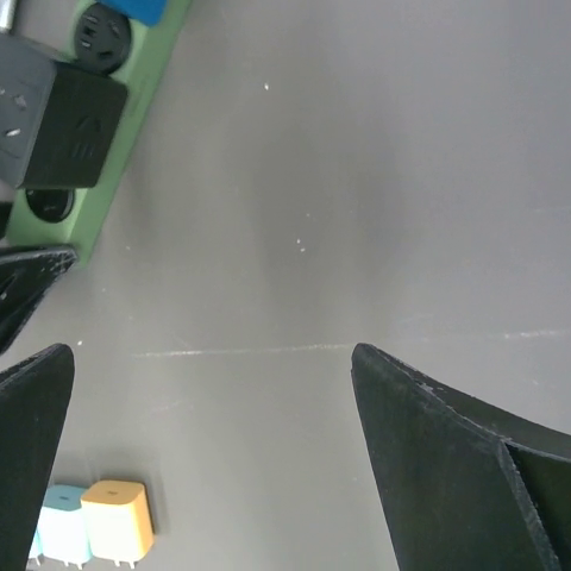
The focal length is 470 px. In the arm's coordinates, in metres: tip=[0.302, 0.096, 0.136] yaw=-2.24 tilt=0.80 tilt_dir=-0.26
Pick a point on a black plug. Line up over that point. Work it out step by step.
Black plug: pixel (35, 118)
Where the gripper would land: (297, 295)
Error right in the picture ≈ -0.096 m
Error up in the picture ≈ 0.084 m
Picture right, in the arm's axes = (cos(yaw), sin(yaw)) = (cos(-2.24), sin(-2.24)) = (-0.620, -0.784)
Picture up, in the arm's axes = (-sin(yaw), cos(yaw)) = (0.784, -0.620)
Move = error right × picture right + error up × picture up = -0.096 × (-0.620, -0.784) + 0.084 × (0.784, -0.620) = (0.125, 0.023) m
New position = tip + move = (0.302, 0.096) + (0.125, 0.023) = (0.427, 0.119) m
Length of the move = √(0.125² + 0.023²) = 0.127 m
Lined up already (within 0.02 m)? 0.127 ≥ 0.02, so no
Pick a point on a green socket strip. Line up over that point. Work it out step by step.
Green socket strip: pixel (143, 68)
Where the gripper would land: (297, 295)
Error right in the picture ≈ -0.083 m
Error up in the picture ≈ 0.122 m
Picture right, in the arm's axes = (cos(yaw), sin(yaw)) = (cos(-2.24), sin(-2.24)) = (-0.620, -0.784)
Picture up, in the arm's axes = (-sin(yaw), cos(yaw)) = (0.784, -0.620)
Move = error right × picture right + error up × picture up = -0.083 × (-0.620, -0.784) + 0.122 × (0.784, -0.620) = (0.147, -0.011) m
New position = tip + move = (0.302, 0.096) + (0.147, -0.011) = (0.449, 0.085) m
Length of the move = √(0.147² + (-0.011)²) = 0.147 m
Lined up already (within 0.02 m)? 0.147 ≥ 0.02, so no
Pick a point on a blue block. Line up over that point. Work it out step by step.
Blue block: pixel (63, 535)
Where the gripper would land: (297, 295)
Error right in the picture ≈ -0.157 m
Error up in the picture ≈ -0.183 m
Picture right, in the arm's axes = (cos(yaw), sin(yaw)) = (cos(-2.24), sin(-2.24)) = (-0.620, -0.784)
Picture up, in the arm's axes = (-sin(yaw), cos(yaw)) = (0.784, -0.620)
Move = error right × picture right + error up × picture up = -0.157 × (-0.620, -0.784) + (-0.183) × (0.784, -0.620) = (-0.046, 0.237) m
New position = tip + move = (0.302, 0.096) + (-0.046, 0.237) = (0.256, 0.333) m
Length of the move = √((-0.046)² + 0.237²) = 0.241 m
Lined up already (within 0.02 m)? 0.241 ≥ 0.02, so no
